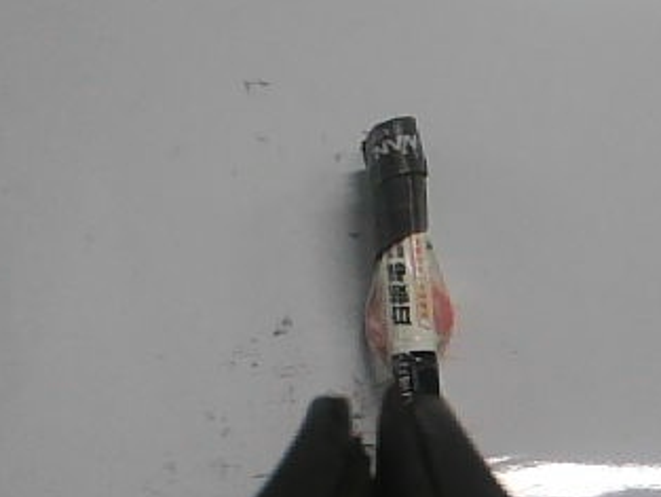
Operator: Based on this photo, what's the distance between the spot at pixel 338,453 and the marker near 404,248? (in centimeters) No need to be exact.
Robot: 23 centimeters or so.
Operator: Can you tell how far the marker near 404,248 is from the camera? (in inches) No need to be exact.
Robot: It's about 13 inches away.
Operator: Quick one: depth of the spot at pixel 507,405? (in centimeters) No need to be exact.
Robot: 34 centimeters.
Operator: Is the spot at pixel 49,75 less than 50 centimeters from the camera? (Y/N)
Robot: Y
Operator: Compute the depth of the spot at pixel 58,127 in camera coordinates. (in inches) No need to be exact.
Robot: 15 inches or so.
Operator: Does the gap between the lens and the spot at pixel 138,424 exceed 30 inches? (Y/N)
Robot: N
